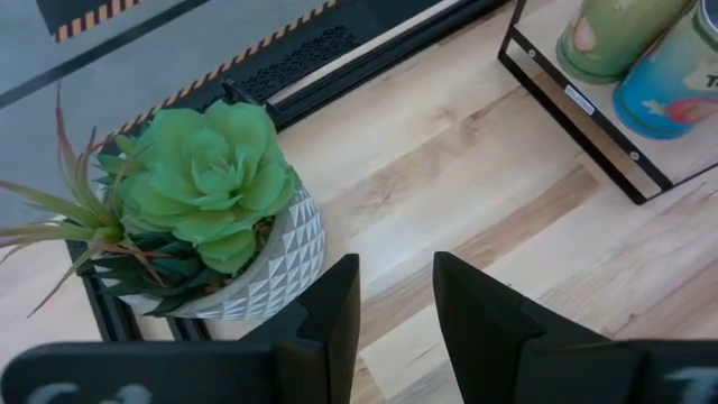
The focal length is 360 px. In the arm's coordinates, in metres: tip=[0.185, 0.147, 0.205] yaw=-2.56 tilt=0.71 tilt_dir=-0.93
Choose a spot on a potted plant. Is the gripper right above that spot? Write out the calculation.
Potted plant: pixel (208, 213)
Spot straight below the gripper: (388, 318)
Error right in the image: about -0.097 m
Error up in the image: about 0.044 m
Image right, in the arm's axes = (cos(yaw), sin(yaw)) = (cos(-2.56), sin(-2.56)) = (-0.836, -0.549)
Image up, in the arm's axes = (-sin(yaw), cos(yaw)) = (0.549, -0.836)
Move = error right * image right + error up * image up = -0.097 * (-0.836, -0.549) + 0.044 * (0.549, -0.836) = (0.105, 0.016) m
Goal = tip + move = (0.185, 0.147) + (0.105, 0.016) = (0.290, 0.163) m
Distance to move = sqrt(0.105^2 + 0.016^2) = 0.106 m
Lined up (within 0.02 m)? 0.106 >= 0.02, so no
